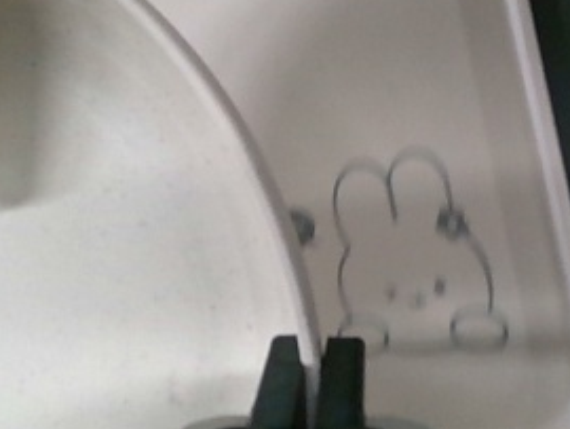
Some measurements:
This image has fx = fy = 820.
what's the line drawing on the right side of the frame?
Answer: A cartoon rabbit
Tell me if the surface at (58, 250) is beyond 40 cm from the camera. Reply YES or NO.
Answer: NO
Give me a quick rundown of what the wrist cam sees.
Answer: A pale round dish or plate with a raised rim fills the left side, with its edge between two dark gripper fingertips at the bottom. Behind it on the right is a light grey tray-like surface with a simple cartoon rabbit on it and a raised edge at the far right. The image is a bit blurry.
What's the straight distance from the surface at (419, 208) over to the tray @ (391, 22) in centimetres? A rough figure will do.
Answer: 6 cm
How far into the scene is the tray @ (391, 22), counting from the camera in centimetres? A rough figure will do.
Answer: 25 cm
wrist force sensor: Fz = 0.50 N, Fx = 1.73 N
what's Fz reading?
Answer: 0.50 N
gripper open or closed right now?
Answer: Nearly closed, small gap
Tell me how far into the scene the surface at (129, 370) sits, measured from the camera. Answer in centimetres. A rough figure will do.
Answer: 21 cm
